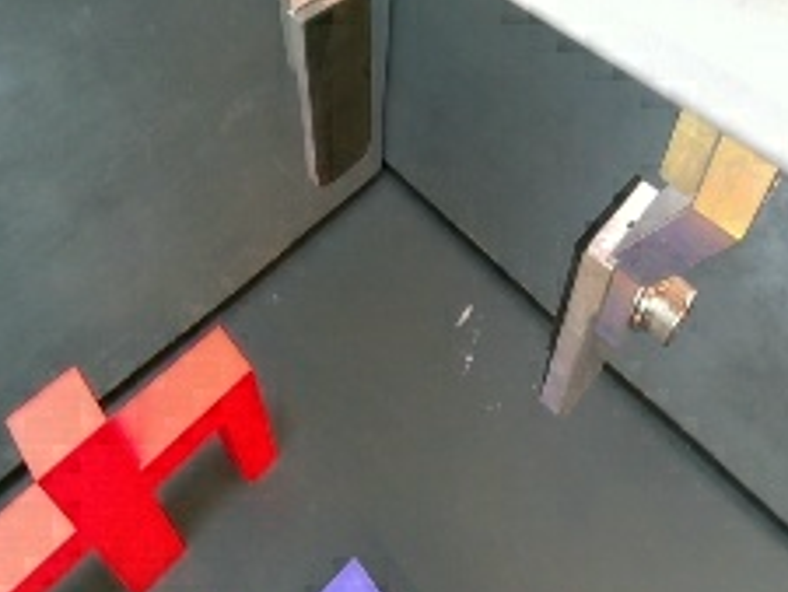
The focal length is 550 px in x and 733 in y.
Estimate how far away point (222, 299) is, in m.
0.375
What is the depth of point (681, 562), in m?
0.298
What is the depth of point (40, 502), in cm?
24.2
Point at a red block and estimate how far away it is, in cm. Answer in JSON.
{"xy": [103, 474], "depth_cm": 23.4}
